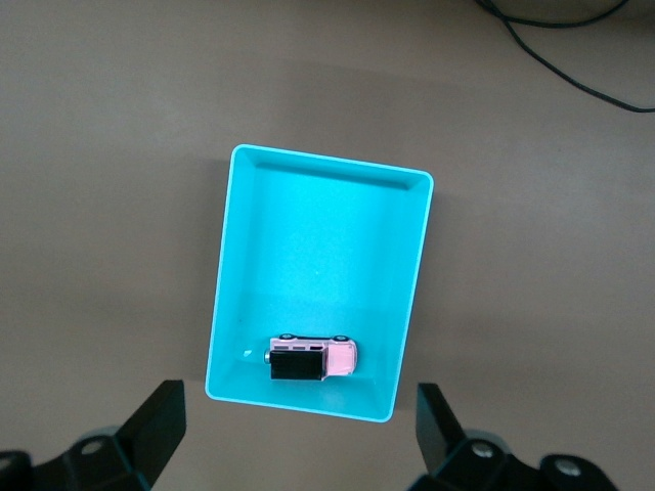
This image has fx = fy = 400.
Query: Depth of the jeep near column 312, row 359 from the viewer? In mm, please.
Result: 547 millimetres
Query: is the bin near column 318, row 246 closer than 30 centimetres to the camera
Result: nope
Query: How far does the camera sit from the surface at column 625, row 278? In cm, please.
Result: 58.1 centimetres
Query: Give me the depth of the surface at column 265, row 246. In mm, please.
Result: 577 millimetres
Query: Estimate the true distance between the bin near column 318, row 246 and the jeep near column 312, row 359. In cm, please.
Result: 16.0 centimetres
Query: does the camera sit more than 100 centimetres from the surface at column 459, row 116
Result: nope
